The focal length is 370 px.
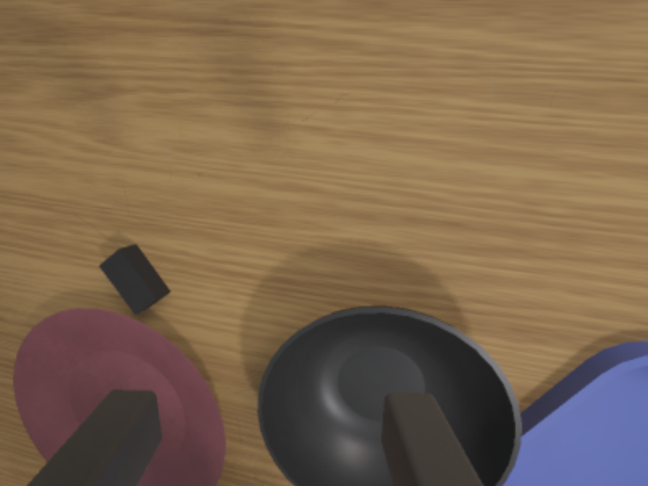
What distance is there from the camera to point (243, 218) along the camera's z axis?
0.250 m

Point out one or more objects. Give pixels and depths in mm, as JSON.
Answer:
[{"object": "block", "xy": [135, 279], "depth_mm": 250}, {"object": "plate", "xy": [121, 357], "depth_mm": 282}, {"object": "bowl", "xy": [346, 403], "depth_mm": 257}]

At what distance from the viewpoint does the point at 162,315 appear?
27.3cm

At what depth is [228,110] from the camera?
0.785ft

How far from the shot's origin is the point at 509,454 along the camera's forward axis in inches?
7.77

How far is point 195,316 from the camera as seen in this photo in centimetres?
26.9

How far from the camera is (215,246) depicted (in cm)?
25.6

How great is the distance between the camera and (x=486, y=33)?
21.2 centimetres

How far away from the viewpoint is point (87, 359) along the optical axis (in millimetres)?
288

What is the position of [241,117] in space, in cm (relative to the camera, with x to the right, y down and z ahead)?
(-5.3, -7.8, 23.9)

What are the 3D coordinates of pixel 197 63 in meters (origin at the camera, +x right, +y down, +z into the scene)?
(-0.080, -0.110, 0.237)
